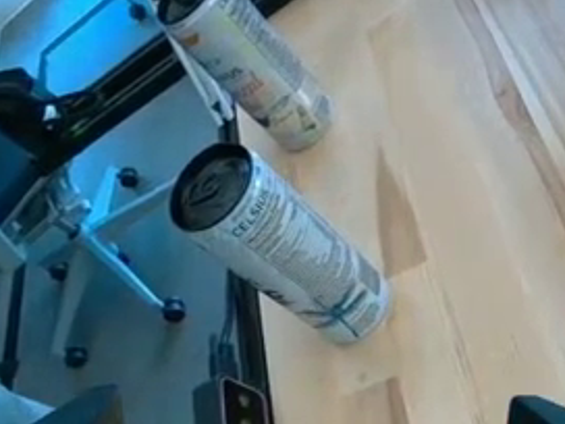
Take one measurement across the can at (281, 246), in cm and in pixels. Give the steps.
Physical span ≈ 5.4 cm
Edge pixels: (249, 281), (314, 211)
Apparent span = √((314 − 249)² + (281 − 211)²) = 96 px
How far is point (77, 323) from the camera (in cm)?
211.2
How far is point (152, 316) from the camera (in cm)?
190.6
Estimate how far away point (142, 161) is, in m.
2.307
